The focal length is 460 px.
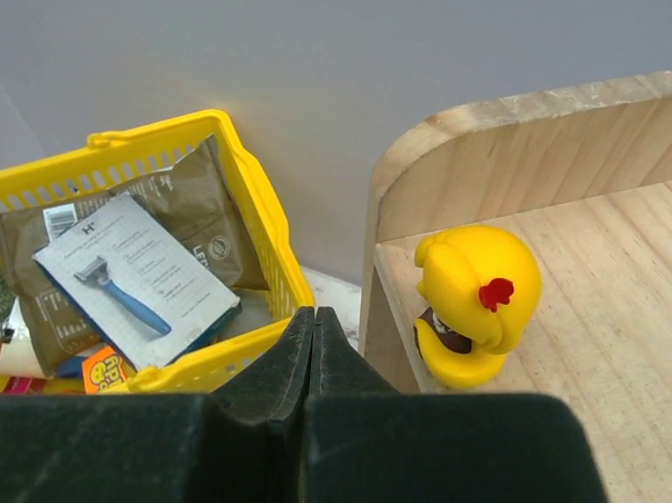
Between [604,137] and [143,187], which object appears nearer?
[604,137]

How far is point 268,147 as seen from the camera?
56.2 centimetres

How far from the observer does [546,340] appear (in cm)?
16.4

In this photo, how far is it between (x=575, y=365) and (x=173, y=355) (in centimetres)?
36.1

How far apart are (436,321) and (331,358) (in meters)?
0.062

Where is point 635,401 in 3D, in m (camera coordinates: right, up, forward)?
(0.100, -0.050, 0.150)

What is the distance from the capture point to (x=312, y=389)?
0.272ft

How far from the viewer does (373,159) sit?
19.96 inches

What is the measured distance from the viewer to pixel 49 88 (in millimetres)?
647

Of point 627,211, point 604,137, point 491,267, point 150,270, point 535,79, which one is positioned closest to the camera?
point 491,267

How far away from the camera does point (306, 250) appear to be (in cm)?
69.5

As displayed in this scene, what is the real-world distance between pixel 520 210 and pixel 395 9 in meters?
0.258

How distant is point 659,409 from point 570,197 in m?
0.093

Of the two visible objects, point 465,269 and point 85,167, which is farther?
point 85,167

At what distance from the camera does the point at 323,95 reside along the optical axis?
47.3cm

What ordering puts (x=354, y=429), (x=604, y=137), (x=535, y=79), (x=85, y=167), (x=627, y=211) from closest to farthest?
(x=354, y=429) → (x=604, y=137) → (x=627, y=211) → (x=535, y=79) → (x=85, y=167)

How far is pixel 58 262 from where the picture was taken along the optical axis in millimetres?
462

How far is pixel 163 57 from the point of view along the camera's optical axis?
1.714 feet

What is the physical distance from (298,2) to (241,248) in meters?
0.255

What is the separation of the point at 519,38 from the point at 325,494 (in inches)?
15.76

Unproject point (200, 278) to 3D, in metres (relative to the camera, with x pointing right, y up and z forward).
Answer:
(-0.139, -0.028, 0.464)

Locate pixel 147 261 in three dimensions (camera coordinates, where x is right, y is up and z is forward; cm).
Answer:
(-19.4, -1.0, 46.8)

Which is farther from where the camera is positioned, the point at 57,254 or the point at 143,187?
the point at 143,187
